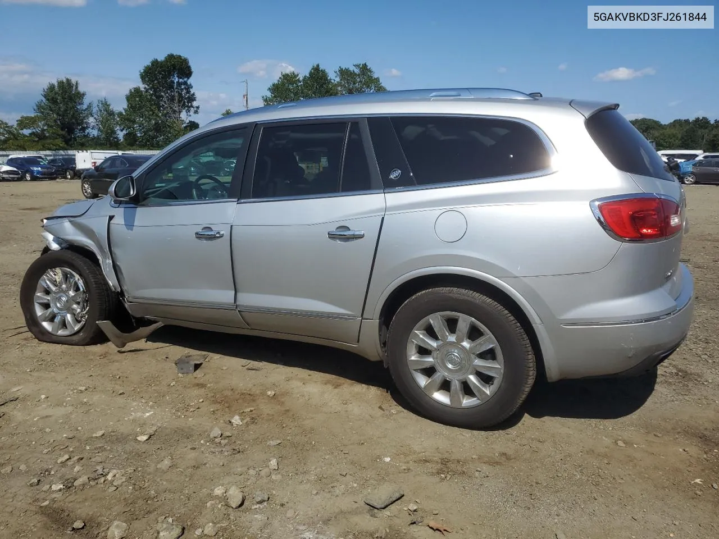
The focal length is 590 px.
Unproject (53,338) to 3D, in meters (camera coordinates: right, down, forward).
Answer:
(-2.49, 0.56, 4.80)

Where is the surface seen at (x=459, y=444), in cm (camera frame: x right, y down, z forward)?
(55, 97, 327)

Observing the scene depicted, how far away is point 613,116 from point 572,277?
44.3 inches

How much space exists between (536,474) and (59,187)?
30241 mm

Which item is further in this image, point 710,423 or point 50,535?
point 710,423

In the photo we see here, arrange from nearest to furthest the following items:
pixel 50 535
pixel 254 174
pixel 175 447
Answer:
pixel 50 535, pixel 175 447, pixel 254 174

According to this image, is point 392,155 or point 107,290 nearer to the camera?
point 392,155

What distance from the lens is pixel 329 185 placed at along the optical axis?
3.70 m

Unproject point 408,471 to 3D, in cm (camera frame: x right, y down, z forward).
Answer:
(25, 103, 301)

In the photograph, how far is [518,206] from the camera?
10.0ft

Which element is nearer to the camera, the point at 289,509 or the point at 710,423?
the point at 289,509

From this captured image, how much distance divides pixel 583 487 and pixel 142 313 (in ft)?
10.8

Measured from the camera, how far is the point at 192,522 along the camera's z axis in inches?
102

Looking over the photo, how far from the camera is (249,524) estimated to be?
102 inches

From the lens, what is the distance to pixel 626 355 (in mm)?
3016

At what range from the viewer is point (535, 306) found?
3.09m

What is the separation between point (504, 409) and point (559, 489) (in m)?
0.53

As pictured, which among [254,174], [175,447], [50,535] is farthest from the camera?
[254,174]

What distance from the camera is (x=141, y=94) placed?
245ft

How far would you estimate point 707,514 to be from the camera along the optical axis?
104 inches

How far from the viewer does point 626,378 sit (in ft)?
13.7

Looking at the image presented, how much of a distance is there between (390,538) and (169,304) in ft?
8.25

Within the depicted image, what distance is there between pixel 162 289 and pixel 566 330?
281 centimetres
